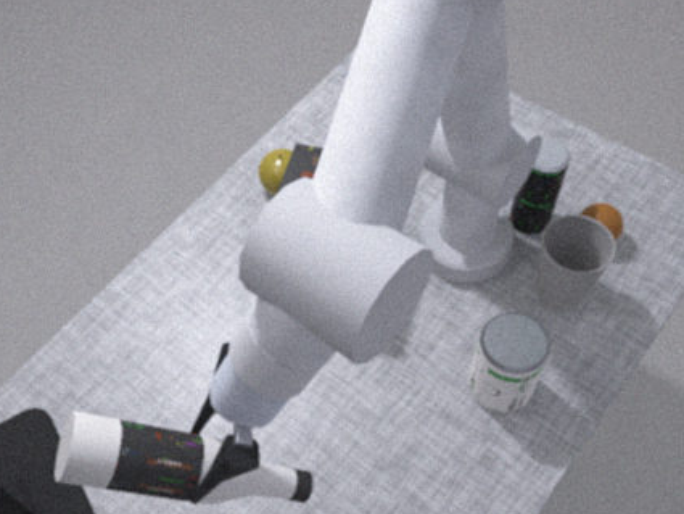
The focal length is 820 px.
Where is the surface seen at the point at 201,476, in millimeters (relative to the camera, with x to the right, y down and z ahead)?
(-122, 191, 697)

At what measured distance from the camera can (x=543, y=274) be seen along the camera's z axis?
980mm

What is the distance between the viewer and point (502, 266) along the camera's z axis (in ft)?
3.459

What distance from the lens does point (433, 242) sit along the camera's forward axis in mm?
1043

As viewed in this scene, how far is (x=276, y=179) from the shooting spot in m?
1.091

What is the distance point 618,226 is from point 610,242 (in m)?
0.091

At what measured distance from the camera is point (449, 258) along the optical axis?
3.375 ft

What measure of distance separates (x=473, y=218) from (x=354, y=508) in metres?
0.362

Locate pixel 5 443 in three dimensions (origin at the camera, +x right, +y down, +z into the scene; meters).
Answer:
(-0.394, 0.219, 0.927)

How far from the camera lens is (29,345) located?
188.1 centimetres

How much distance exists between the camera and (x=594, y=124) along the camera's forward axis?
7.283 feet

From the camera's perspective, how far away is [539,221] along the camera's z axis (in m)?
1.060

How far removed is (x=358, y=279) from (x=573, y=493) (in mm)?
1326
